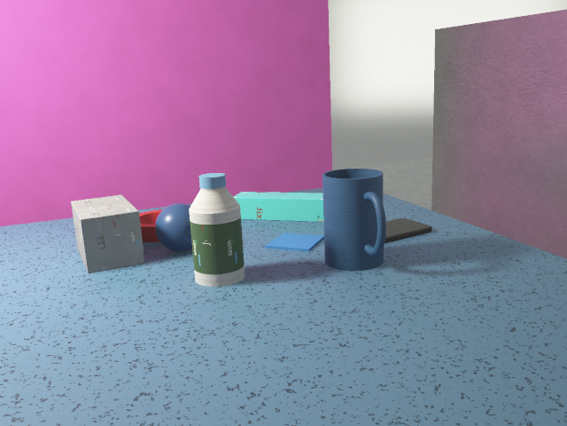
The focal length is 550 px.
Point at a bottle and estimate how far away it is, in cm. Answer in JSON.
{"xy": [216, 233], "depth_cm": 62.2}
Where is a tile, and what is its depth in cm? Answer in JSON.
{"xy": [295, 241], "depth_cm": 78.0}
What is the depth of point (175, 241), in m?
0.74
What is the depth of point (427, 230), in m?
0.80
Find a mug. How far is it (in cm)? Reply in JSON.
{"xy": [353, 218], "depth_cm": 65.1}
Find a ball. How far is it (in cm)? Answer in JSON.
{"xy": [174, 227], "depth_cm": 73.8}
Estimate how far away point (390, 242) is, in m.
0.77
